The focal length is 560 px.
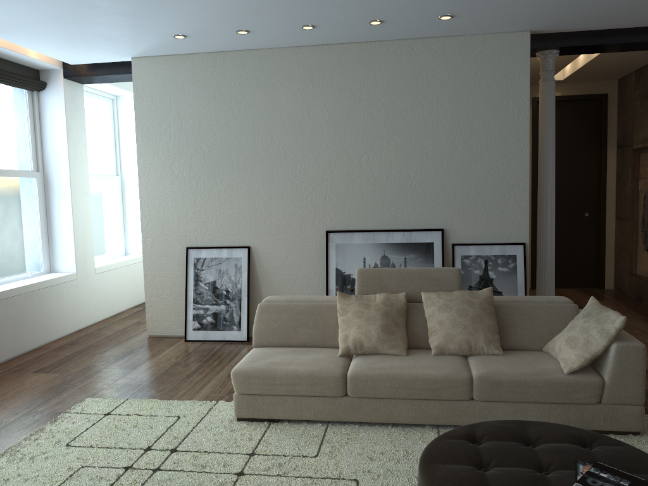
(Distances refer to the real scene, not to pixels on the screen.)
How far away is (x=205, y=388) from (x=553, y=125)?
4253 millimetres

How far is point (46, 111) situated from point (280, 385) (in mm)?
4668

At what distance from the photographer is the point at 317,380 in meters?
3.62

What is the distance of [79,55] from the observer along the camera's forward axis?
576 centimetres

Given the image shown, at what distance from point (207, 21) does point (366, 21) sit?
136 centimetres

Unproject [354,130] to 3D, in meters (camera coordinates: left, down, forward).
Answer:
(-0.31, -1.13, 5.63)

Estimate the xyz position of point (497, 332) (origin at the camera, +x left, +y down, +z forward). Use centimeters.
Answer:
(-120, 62, 388)

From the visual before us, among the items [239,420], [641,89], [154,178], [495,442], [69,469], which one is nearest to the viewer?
[495,442]

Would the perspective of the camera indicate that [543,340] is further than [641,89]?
No

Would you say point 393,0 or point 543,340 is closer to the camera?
point 543,340

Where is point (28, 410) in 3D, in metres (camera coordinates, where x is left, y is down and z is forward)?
(2.16, 1.23, 4.11)

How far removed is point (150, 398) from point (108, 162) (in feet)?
15.4

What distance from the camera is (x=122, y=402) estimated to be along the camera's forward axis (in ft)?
13.6

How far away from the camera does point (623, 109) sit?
7740mm

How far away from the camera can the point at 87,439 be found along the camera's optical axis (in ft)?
11.6

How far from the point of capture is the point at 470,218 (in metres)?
5.54

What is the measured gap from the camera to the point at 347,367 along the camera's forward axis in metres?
3.76

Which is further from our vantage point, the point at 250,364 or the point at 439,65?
the point at 439,65

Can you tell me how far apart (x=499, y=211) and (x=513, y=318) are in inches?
69.5

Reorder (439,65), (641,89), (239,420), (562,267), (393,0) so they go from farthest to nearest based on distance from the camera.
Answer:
1. (562,267)
2. (641,89)
3. (439,65)
4. (393,0)
5. (239,420)

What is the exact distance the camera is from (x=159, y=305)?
612 cm

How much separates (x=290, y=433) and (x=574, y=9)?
407 centimetres

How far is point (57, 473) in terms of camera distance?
311 cm
